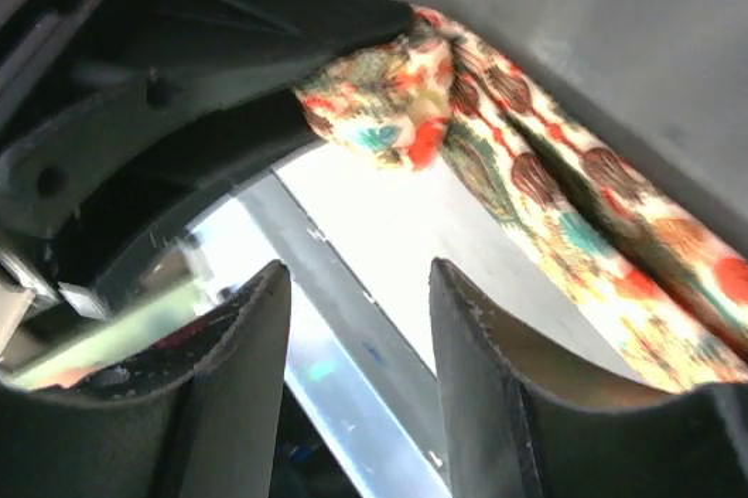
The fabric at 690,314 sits 8.1 cm from the gripper's fingertips.
